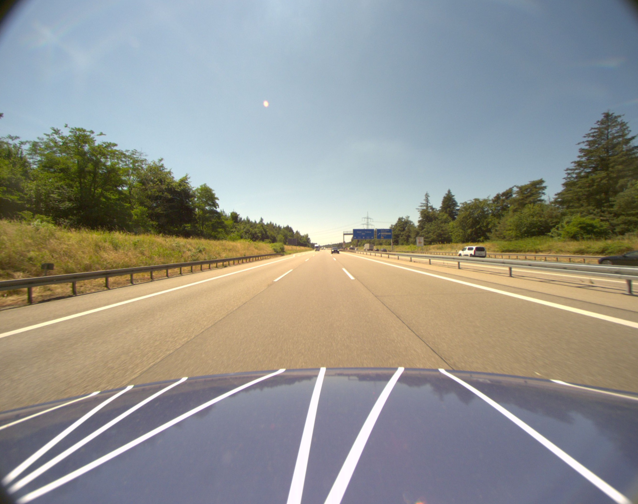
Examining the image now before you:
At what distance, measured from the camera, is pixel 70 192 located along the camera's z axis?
85.6 ft

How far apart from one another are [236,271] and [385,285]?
12584 millimetres

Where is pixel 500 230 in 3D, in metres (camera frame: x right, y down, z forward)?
(45.59, -5.27, 56.91)

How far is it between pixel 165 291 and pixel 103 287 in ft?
9.99

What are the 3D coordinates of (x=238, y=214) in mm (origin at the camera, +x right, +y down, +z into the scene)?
(-25509, -11956, 73614)

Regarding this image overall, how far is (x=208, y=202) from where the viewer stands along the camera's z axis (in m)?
46.5

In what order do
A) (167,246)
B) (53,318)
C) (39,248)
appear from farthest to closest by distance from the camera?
1. (167,246)
2. (39,248)
3. (53,318)

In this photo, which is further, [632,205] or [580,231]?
[632,205]

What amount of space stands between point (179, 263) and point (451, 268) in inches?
807

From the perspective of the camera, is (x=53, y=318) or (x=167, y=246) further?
(x=167, y=246)

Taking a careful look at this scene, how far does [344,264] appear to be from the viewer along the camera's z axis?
21426 mm

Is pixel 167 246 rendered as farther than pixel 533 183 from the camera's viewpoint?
No

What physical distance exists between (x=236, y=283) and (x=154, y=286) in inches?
163

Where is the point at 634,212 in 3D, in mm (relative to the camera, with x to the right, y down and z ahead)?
(43412, -5494, 30829)

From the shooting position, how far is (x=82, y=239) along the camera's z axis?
534 inches

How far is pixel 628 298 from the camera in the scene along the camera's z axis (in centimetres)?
640

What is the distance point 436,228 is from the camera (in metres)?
77.1

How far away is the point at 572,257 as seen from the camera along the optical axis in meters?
23.7

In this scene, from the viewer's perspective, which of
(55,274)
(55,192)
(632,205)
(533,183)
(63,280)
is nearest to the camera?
(63,280)

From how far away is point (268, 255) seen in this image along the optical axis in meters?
39.5

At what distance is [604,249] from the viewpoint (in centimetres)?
2293

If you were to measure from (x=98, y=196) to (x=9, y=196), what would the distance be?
21.9 feet

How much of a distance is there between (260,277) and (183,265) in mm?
6317
